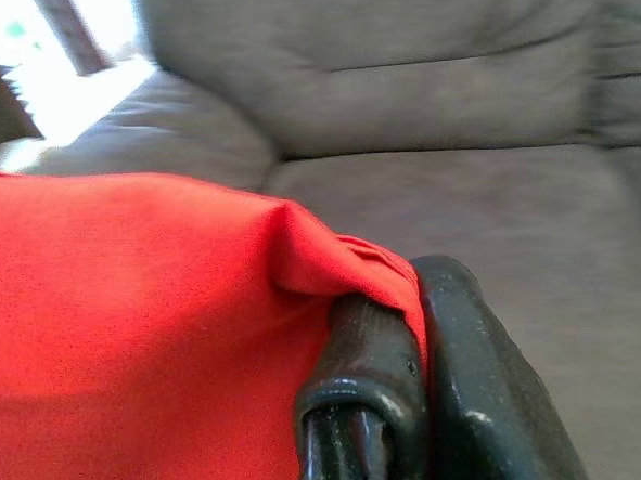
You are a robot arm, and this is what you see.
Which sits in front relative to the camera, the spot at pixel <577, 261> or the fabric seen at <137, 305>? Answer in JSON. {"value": "fabric seen at <137, 305>"}
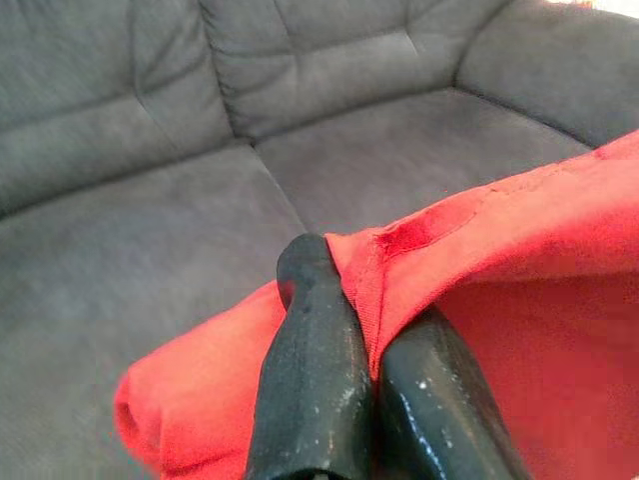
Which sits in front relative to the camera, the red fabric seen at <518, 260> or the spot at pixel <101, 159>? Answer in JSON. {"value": "red fabric seen at <518, 260>"}
